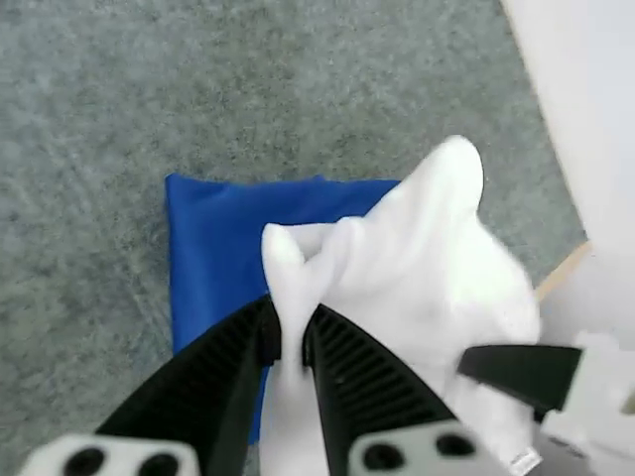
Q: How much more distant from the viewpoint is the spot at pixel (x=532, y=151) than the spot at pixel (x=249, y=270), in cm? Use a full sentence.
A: With the spot at pixel (x=249, y=270) set to zero depth, the spot at pixel (x=532, y=151) sits at 18.1cm.
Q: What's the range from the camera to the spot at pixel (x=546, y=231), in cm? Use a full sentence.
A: From the lens, the spot at pixel (x=546, y=231) is about 45.8cm away.
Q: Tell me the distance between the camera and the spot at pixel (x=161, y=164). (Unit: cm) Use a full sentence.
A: The camera is separated from the spot at pixel (x=161, y=164) by 28.1cm.
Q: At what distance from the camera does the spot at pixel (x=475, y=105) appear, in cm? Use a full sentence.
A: The picture puts the spot at pixel (x=475, y=105) at a depth of 43.3cm.
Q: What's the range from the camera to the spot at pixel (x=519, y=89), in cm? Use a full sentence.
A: Along the camera's viewing axis, the spot at pixel (x=519, y=89) is 47.0cm out.
